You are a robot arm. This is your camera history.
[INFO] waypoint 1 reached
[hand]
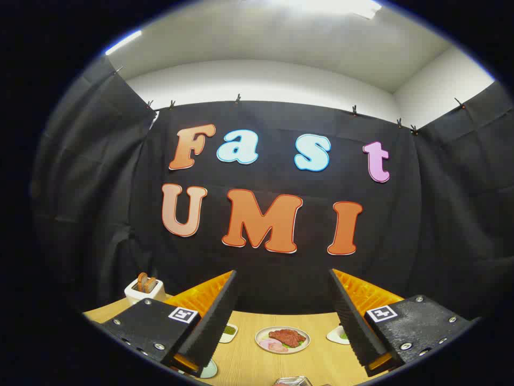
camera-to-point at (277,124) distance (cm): 91.2
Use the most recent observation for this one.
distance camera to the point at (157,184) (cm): 94.8
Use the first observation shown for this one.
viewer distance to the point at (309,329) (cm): 49.0
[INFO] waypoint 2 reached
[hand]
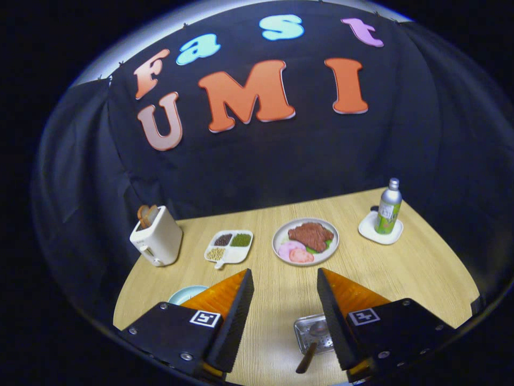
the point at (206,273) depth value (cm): 48.5
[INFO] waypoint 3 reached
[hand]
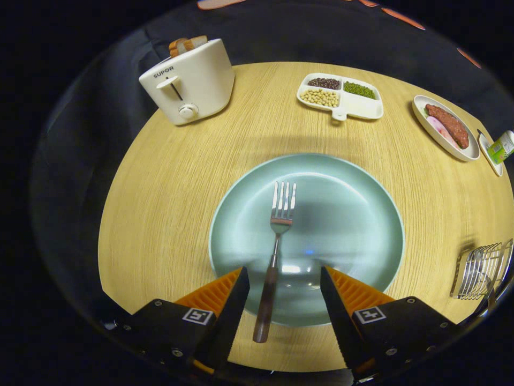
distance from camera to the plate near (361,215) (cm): 17.2
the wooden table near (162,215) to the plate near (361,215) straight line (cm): 27.8
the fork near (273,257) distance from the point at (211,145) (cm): 22.0
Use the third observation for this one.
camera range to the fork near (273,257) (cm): 17.1
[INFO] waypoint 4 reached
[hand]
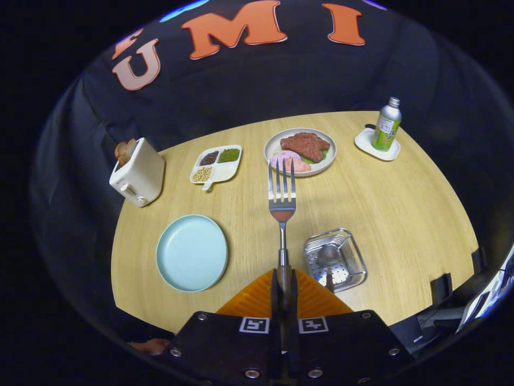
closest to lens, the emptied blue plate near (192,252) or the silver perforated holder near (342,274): silver perforated holder
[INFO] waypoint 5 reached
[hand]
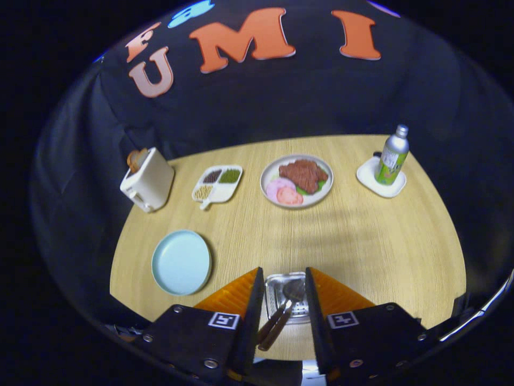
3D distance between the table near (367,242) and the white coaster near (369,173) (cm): 23.3
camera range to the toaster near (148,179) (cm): 51.7
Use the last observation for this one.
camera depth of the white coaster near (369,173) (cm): 42.1
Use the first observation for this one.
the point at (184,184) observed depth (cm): 91.3
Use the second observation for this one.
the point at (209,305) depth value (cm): 8.2
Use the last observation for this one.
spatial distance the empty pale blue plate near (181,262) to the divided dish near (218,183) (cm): 29.9
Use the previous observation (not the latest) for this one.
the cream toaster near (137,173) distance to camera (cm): 43.8
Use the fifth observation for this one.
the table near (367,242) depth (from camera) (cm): 31.1
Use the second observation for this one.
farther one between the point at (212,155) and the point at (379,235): point at (212,155)
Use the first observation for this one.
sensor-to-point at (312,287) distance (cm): 71.6
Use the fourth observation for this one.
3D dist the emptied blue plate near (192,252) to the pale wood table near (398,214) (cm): 48.0
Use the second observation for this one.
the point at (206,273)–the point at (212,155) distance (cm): 55.4
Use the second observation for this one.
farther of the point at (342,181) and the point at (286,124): point at (342,181)
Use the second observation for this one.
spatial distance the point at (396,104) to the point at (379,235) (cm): 62.8
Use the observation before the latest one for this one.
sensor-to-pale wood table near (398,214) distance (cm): 29.2
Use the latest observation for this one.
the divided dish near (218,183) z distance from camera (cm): 56.4
